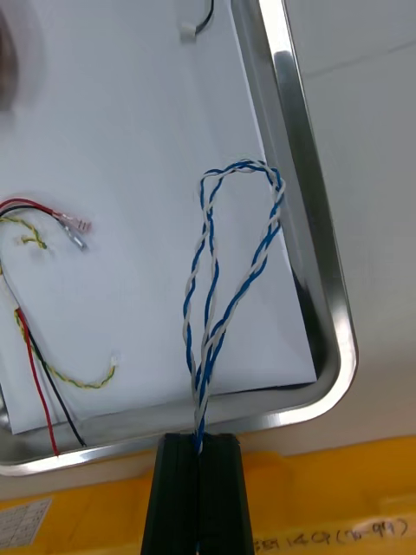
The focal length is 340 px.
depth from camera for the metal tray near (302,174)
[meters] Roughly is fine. ~0.17 m.
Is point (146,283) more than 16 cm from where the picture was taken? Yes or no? Yes.
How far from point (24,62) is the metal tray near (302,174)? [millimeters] ~165 mm.
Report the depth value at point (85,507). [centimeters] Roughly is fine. ~23 cm.
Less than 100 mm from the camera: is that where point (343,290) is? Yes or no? No.
